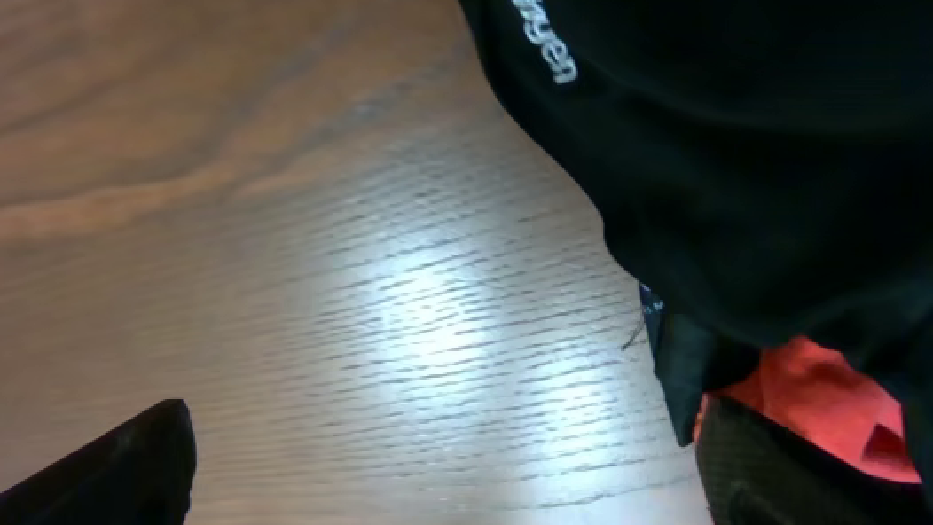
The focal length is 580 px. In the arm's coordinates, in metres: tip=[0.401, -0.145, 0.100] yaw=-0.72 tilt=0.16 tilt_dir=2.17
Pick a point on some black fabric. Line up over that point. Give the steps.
Black fabric: pixel (776, 123)
Where the gripper would land: (493, 213)
Offset right in the image ≈ 0.070 m
Offset up in the image ≈ 0.040 m
Image right, in the arm's axes = (cos(yaw), sin(yaw)) = (cos(-0.72), sin(-0.72)) = (0.752, -0.659)
Image up, in the arm's axes = (-sin(yaw), cos(yaw)) = (0.659, 0.752)
Move = offset right · image right + offset up · image up = 0.070 · (0.752, -0.659) + 0.040 · (0.659, 0.752) = (0.079, -0.016) m
New position = tip + move = (0.401, -0.145) + (0.079, -0.016) = (0.480, -0.161) m
Distance to move = √(0.079² + (-0.016)²) = 0.081 m
Lined up already (within 0.02 m)? 0.081 ≥ 0.02, so no
